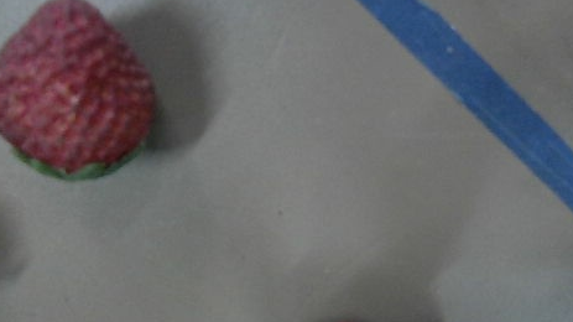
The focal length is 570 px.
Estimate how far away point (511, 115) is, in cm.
12.9
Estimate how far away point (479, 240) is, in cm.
14.1
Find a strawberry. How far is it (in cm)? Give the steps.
Location: (68, 93)
Edge pixels: (15, 34), (127, 160)
Size in pixels = √((127 − 15)² + (160 − 34)²) = 169 px
Actual size ≈ 3.1 cm
Distance from the camera = focal length × actual size ÷ size in pixels = 570 × 3.1 ÷ 169 = 10.5 cm
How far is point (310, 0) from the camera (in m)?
0.124
